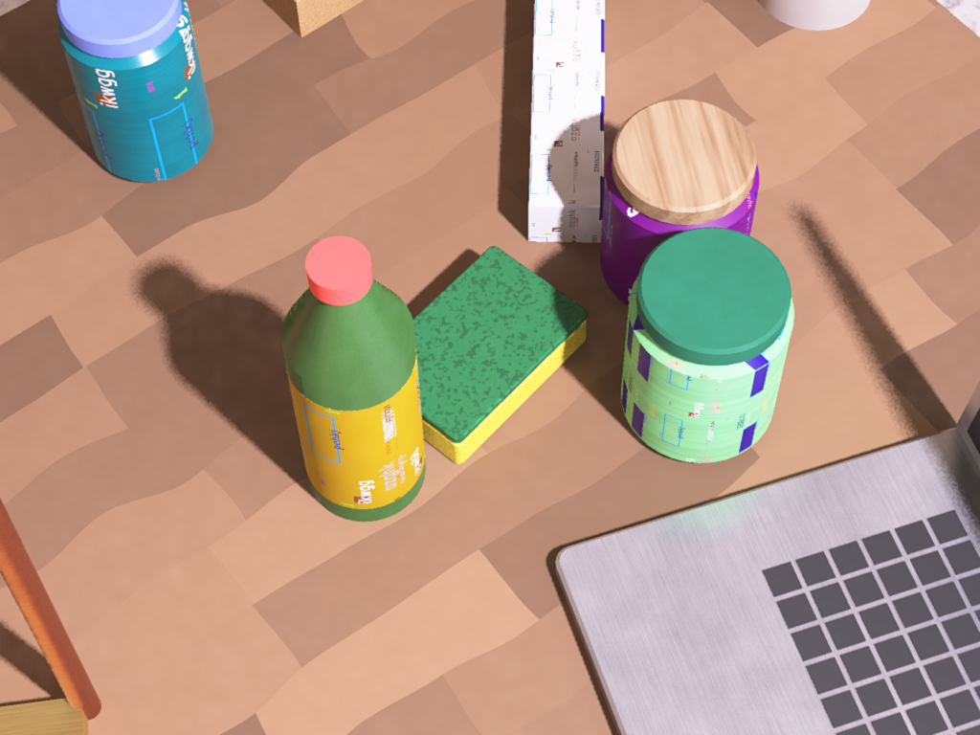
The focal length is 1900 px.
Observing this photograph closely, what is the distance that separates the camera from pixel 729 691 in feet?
3.166

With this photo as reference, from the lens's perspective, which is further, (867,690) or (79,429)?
(79,429)

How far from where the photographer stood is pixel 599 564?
1.004 metres

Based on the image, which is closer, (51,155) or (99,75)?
(99,75)

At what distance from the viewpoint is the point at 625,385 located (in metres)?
1.038

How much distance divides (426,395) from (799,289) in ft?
0.768

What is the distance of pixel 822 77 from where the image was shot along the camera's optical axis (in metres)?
1.192

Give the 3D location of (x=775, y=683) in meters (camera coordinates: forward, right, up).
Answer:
(0.967, 0.145, -0.161)

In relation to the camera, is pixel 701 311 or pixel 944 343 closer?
pixel 701 311

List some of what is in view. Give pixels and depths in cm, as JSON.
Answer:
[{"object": "sponge", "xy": [489, 349], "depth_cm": 105.4}, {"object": "bottle", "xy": [354, 386], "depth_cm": 91.4}]

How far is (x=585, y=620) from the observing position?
3.237 feet

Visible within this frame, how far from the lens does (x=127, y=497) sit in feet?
3.417

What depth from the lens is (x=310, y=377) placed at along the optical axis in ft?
3.005

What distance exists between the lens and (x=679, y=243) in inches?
38.86

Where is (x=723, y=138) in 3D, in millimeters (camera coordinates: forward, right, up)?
(1032, 126, 124)

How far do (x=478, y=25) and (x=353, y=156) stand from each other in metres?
0.130

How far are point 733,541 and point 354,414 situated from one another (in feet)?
0.724

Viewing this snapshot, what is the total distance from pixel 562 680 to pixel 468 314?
21.5 centimetres
